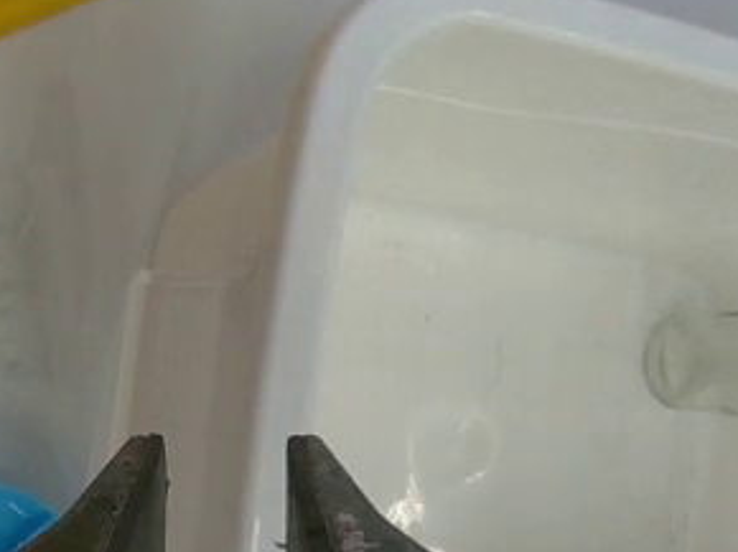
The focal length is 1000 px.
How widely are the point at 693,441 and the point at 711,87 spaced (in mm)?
268

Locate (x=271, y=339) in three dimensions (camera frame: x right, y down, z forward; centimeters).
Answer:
(-2.0, 1.3, 19.5)

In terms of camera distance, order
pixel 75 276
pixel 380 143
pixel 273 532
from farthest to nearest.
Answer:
1. pixel 75 276
2. pixel 380 143
3. pixel 273 532

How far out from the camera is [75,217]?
1.158 ft

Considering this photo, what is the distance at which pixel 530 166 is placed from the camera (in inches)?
13.67

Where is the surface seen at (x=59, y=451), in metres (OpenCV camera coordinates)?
(-0.112, 0.063, 0.346)

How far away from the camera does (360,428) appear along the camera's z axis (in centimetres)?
40.6

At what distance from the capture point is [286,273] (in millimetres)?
197

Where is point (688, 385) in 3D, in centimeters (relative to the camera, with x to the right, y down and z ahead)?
(15.0, 5.3, 49.2)

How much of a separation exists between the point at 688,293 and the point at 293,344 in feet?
1.113

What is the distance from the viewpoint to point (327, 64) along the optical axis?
0.672ft

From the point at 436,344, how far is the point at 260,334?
0.770ft

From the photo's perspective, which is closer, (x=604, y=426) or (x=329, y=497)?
(x=329, y=497)

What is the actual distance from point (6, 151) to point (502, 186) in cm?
18.2

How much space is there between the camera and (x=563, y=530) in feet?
1.491

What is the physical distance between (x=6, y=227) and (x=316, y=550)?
275 mm

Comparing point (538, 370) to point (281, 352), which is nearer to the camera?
point (281, 352)

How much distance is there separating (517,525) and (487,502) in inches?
0.79

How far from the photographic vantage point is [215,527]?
19.8 centimetres

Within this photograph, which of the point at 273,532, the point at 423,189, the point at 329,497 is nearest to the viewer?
the point at 329,497

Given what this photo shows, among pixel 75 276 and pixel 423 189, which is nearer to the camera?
pixel 75 276

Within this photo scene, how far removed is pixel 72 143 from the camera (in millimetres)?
354

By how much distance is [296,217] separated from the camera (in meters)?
0.198
